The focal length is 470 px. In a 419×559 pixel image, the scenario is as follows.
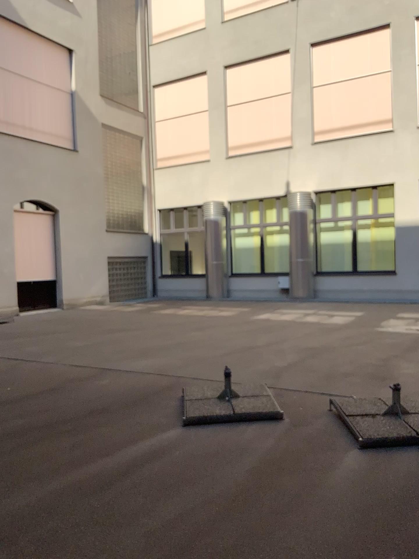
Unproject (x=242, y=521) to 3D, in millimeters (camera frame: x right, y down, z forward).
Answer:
(173, 1324, 2557)

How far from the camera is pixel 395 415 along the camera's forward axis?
3711 millimetres

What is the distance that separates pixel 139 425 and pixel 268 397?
1239mm

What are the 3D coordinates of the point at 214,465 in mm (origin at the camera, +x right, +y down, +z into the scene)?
(24, 1288, 3242)

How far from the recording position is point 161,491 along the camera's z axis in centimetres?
292

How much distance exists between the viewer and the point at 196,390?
4.88 metres

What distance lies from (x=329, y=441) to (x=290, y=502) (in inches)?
36.9

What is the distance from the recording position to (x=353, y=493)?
2797mm

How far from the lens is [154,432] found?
3.89 metres

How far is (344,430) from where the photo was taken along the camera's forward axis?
373 cm

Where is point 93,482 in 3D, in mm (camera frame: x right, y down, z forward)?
(-759, 1332, 3068)

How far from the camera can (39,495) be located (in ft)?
9.64

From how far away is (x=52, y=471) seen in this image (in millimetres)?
3256

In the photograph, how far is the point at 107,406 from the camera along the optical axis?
4555mm
